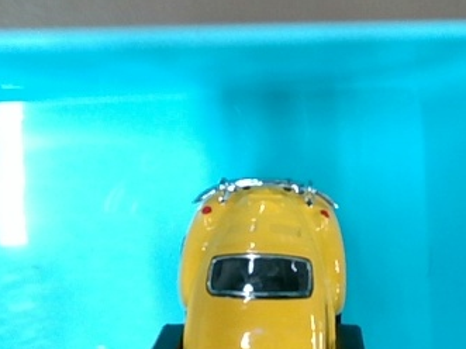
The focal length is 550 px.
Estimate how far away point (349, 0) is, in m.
0.244
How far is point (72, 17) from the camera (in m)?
0.220
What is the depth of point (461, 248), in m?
0.226
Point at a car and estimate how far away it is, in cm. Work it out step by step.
Position in the image: (259, 341)
Edges: (184, 330), (339, 332)
Apparent span = √((339 − 184)² + (332 − 330)²) = 155 px
Actual span ≈ 4.0 cm
Distance from the camera = focal length × actual span / apparent span = 550 × 4.0 / 155 = 14.2 cm
